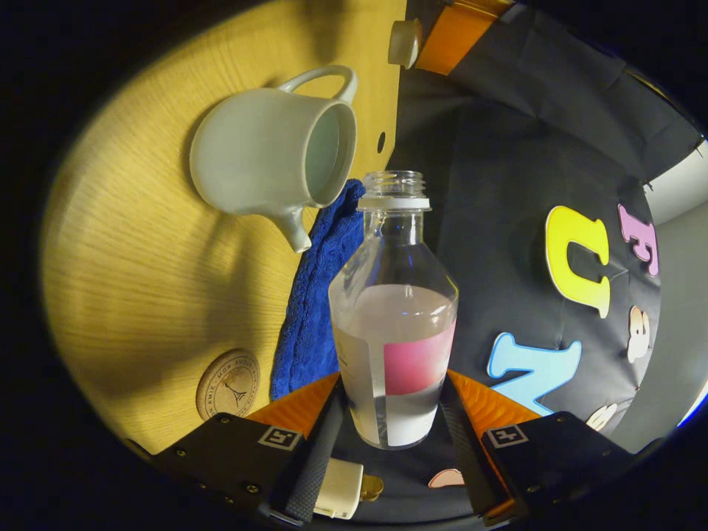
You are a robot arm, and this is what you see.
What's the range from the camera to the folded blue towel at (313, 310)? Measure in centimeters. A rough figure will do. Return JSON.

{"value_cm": 32}

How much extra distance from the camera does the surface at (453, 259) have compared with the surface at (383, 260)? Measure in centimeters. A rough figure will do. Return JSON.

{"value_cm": 37}

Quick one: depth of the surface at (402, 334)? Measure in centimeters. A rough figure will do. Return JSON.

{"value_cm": 8}

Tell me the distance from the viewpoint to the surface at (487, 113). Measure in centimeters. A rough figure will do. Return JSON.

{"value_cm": 46}

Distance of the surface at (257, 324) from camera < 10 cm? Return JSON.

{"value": false}

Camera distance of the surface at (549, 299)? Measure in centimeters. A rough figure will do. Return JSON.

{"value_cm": 38}

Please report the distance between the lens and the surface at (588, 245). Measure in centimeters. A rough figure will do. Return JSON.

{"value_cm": 39}

